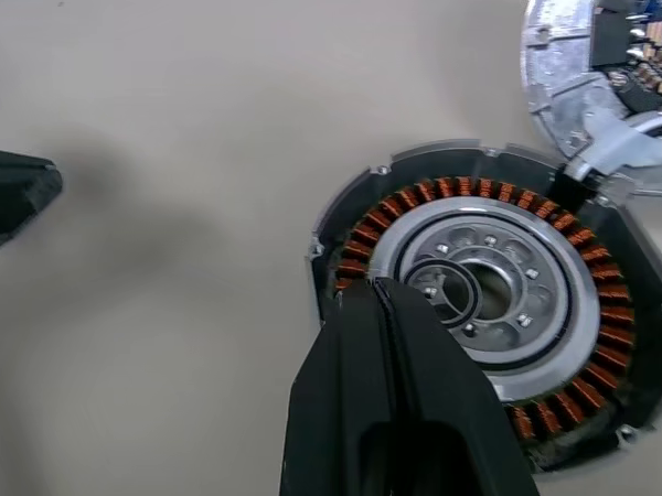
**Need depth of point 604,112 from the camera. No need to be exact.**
5 inches

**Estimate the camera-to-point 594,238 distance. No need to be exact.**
5 inches

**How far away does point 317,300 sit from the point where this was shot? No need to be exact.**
5 inches

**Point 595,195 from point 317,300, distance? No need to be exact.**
4 inches

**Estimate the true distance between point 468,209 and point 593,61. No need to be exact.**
2 inches

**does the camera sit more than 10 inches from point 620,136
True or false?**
false

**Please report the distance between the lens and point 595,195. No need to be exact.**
5 inches

